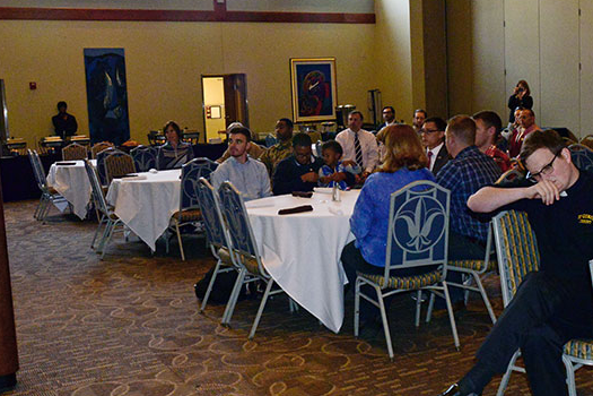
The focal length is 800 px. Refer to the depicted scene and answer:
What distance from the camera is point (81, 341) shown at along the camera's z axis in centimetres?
525

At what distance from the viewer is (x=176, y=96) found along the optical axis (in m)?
15.7

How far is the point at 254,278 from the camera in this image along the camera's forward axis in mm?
5639

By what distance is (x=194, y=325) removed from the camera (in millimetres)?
5469

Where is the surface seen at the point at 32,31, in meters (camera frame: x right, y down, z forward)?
(-4.66, -2.94, 14.48)

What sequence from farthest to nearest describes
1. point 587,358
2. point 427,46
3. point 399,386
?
1. point 427,46
2. point 399,386
3. point 587,358

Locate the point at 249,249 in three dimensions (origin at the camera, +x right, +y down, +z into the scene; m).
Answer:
(-0.29, 0.32, 5.03)

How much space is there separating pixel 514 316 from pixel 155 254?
567cm

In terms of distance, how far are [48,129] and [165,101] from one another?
2.23m

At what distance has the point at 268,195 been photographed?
691 centimetres

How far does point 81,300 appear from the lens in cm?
639

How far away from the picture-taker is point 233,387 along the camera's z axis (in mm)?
4211

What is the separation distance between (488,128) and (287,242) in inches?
92.7

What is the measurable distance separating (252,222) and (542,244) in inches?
86.2

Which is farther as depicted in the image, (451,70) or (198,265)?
(451,70)

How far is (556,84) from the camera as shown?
1398cm

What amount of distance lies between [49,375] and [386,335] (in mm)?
1919

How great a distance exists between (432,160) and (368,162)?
229 centimetres

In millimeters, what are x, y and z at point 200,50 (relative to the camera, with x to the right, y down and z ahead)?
(-1865, -2880, 15786)

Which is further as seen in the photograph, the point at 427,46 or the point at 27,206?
the point at 427,46

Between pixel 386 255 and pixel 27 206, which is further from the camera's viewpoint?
pixel 27 206

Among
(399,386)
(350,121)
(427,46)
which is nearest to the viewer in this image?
(399,386)

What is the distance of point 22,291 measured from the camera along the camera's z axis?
6824mm
